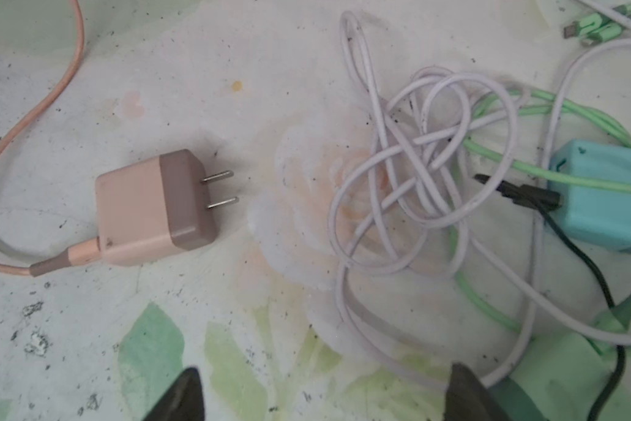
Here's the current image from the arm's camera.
Query: Does nudging the plug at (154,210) toward the right edge of the picture mean closing in on the teal adapter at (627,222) sideways?
Result: Yes
Query: Knock the teal adapter into the plug: which way does the plug go on camera, left or right?
Result: Left
